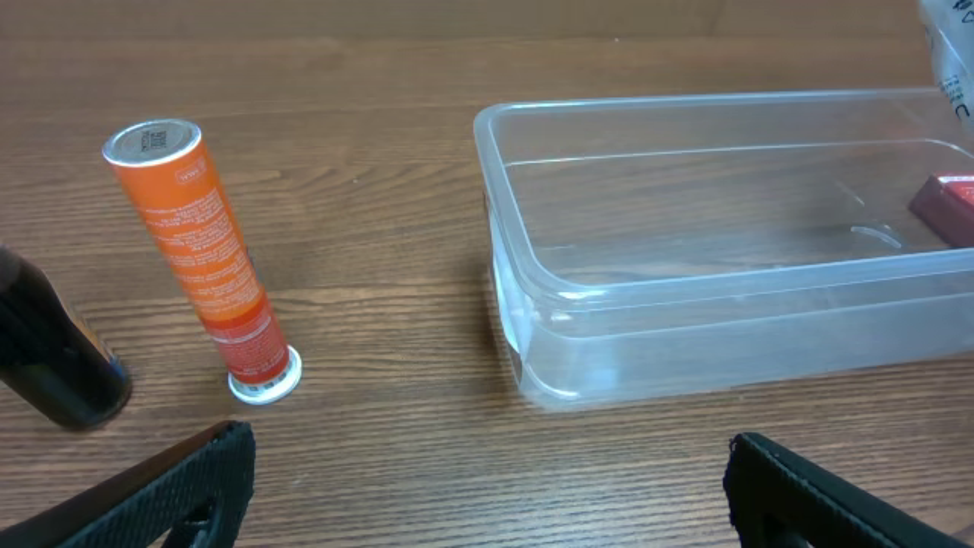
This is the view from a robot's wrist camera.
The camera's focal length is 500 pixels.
Range to the dark brown bottle? I need it in cm. Tell me briefly.
20.1 cm, roughly.
Is the container located at [719, 258] inside 60 cm of the manipulator's finger tips? Return a boolean.
True
left or right of the jaws: the dark brown bottle
Tell me briefly.
Left, I think.
